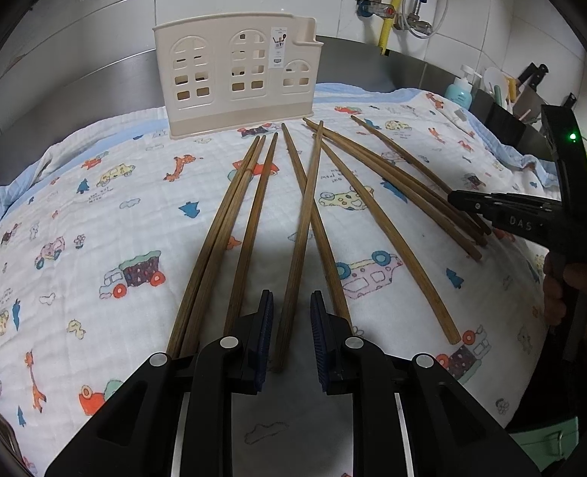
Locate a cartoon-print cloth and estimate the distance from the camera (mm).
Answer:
(99, 221), 150 mm

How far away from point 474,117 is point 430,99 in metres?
0.114

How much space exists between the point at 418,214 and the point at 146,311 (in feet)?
0.709

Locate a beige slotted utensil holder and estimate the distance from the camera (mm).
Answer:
(236,77), 204 mm

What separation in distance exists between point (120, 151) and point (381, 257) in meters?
0.308

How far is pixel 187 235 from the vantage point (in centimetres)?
15.0

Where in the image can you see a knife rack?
(528, 88)

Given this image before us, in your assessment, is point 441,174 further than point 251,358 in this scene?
Yes

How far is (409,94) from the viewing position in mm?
418

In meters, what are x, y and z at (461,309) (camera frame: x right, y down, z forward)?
(0.119, 0.050, 0.128)

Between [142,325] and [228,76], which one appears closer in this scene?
[142,325]

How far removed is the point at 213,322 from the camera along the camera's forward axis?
11.6 cm

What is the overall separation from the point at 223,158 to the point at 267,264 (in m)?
0.126

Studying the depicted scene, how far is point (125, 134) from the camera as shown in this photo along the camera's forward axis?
0.776ft

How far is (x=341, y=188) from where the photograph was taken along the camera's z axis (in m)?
0.192

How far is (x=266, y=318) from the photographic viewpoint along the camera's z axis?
0.302 ft

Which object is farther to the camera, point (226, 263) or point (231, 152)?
point (231, 152)

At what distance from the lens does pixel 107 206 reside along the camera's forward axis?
0.161 meters

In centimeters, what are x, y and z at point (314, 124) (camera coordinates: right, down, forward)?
(2.5, -13.5, 25.4)

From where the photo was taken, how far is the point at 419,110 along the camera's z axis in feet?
1.317
